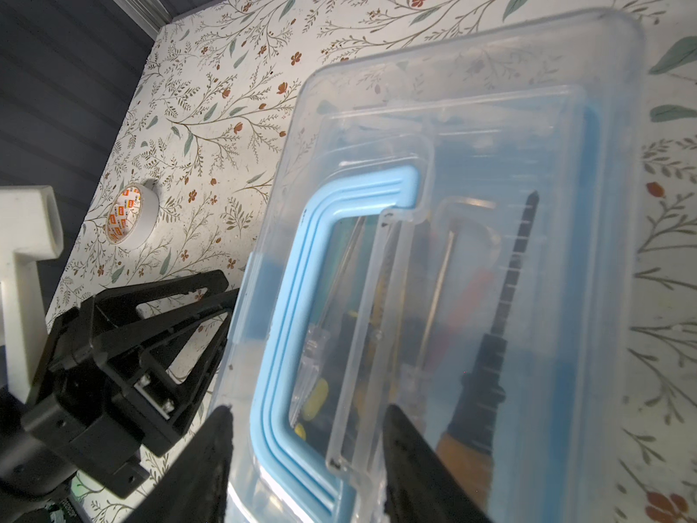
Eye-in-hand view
(1) So how far away from us is the surface at column 134, row 107 in this picture?
Solution: 50.2 centimeters from the camera.
(2) From where this photo was taken, how far away is the surface at column 6, row 130?
Solution: Estimated at 39.5 centimeters.
(3) Estimate how far from the lens the surface at column 623, row 384 is.
Solution: The camera is 18.5 centimeters from the surface at column 623, row 384.
(4) quick q: the surface at column 613, row 429 farther from cam than the surface at column 333, row 56? Answer yes or no.
Solution: No
(5) how far away is the surface at column 623, row 384 from the surface at column 134, row 107
Solution: I'd say 72.3 centimeters.
(6) Tell me how far into the scene the surface at column 64, row 146 sits, measured from the camera.
Solution: It's about 46.3 centimeters away.
(7) Tell me how far into the scene the surface at column 111, row 19 sits, measured from the camera.
Solution: It's roughly 50.4 centimeters from the lens.
(8) Straight-line distance, the surface at column 613, row 429 to the surface at column 333, row 56?
Solution: I get 37.2 centimeters.
